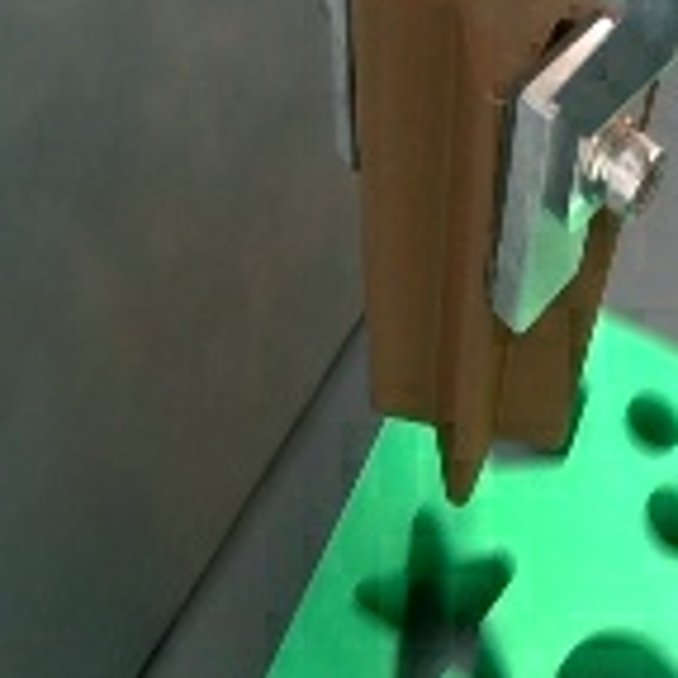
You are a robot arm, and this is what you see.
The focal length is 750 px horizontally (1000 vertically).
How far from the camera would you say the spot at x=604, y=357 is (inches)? About 11.6 inches.
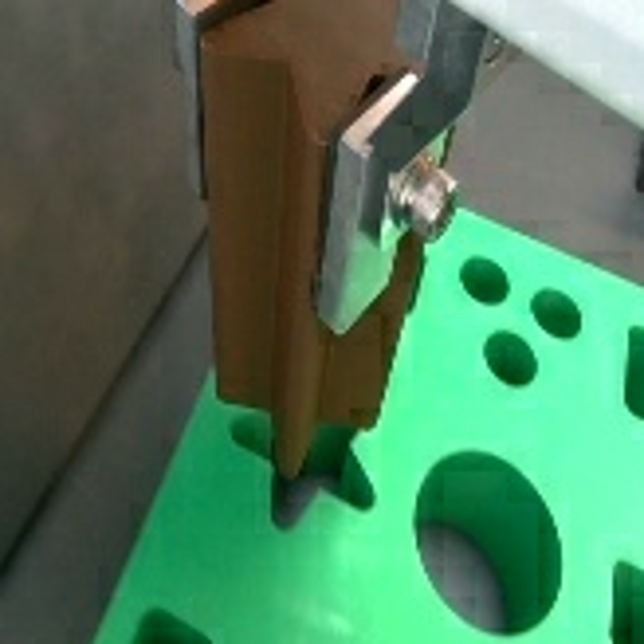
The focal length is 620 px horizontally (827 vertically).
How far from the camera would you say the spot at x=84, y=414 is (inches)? About 10.6 inches.
